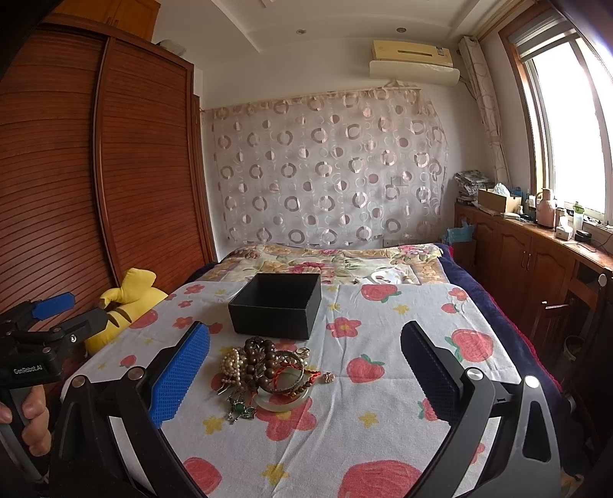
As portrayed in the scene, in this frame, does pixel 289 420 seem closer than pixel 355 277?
Yes

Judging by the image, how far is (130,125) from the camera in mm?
727

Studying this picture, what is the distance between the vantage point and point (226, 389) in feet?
0.822

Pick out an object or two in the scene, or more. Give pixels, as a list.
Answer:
- black box (277, 305)

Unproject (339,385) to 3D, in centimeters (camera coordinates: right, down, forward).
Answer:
(4.1, 15.3, 25.4)

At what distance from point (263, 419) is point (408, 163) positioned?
219.6 centimetres

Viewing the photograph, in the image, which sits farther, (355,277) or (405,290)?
(355,277)

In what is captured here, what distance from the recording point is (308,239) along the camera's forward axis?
2297 mm

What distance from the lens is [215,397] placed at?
240 mm

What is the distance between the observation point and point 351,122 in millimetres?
1857

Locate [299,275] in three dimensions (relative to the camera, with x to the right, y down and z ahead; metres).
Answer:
(-0.012, 0.032, 0.442)

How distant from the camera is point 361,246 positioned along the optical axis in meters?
2.239

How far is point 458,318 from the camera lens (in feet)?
1.095

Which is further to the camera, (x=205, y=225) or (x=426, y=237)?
(x=426, y=237)

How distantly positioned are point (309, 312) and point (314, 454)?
0.689 ft

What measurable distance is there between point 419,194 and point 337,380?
2.099 m

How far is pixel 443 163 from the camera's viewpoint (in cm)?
180.5

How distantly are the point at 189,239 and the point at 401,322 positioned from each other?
1.268 meters
